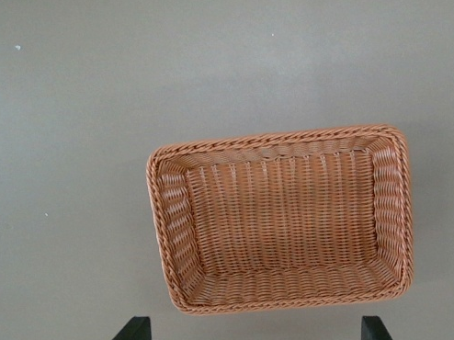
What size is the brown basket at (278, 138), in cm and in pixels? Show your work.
Actual size ≈ 34.0 cm
Edge pixels: (156, 232), (411, 209)
Size in the image = √((411 − 156)² + (232 − 209)²) = 256 px
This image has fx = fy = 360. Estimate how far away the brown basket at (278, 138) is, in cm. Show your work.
Distance = focal length × actual size / size in the image = 360 × 34.0 / 256 = 47.8 cm
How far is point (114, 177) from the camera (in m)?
0.530
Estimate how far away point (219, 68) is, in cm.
49.8
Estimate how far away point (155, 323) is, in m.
0.573
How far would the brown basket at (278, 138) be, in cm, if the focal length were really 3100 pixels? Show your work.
Distance = focal length × actual size / size in the image = 3100 × 34.0 / 256 = 411.7 cm
